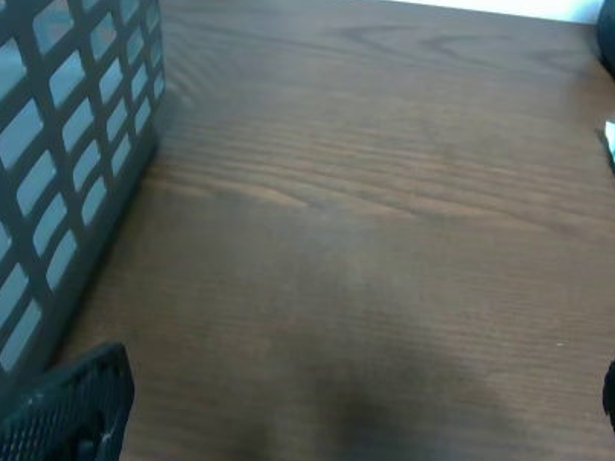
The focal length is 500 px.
Relative to the gripper, how far over to the left or right is the large grey plastic basket at pixel (x=20, y=81)? Report lengths in centimeters.
11.8 centimetres left

In the gripper's camera frame: up or down to point at the large grey plastic basket at pixel (x=20, y=81)?
Up

How far must I push the gripper forward so the fingertips line up with the large grey plastic basket at pixel (x=20, y=81)? Report lengths in centimeters.
9.7 centimetres

